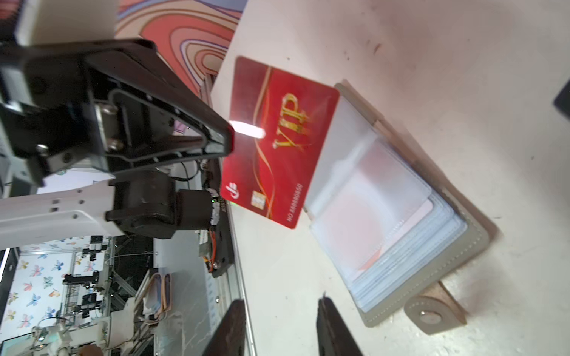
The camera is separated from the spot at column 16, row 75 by ten centimetres.
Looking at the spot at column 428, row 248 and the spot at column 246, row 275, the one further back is the spot at column 246, row 275.
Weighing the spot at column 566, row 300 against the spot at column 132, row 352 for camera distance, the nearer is the spot at column 566, row 300.
